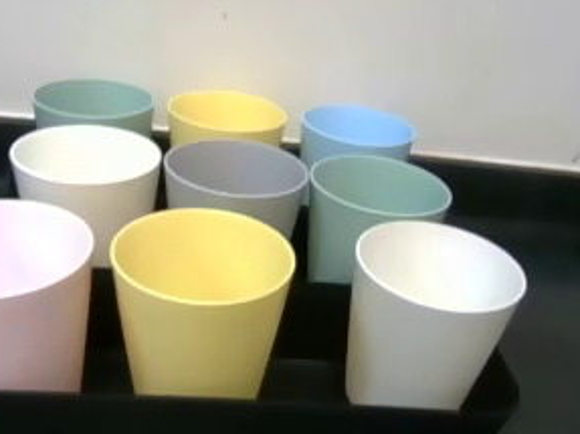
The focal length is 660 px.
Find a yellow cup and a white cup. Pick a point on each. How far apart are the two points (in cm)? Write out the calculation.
Yellow cup: at (203, 259), depth ~ 31.8 cm
White cup: at (441, 283), depth ~ 32.6 cm
Offset across the image ~ 11.8 cm
Depth offset = 32.6 - 31.8 = 0.8 cm
Total distance = sqrt(offset across the image**2 + depth offset**2) = sqrt(11.8**2 + 0.8**2) = 11.8 cm
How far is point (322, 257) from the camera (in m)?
0.376
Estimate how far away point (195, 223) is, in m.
0.310
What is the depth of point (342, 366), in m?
0.368
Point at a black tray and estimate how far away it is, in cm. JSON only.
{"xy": [302, 426], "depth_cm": 28.7}
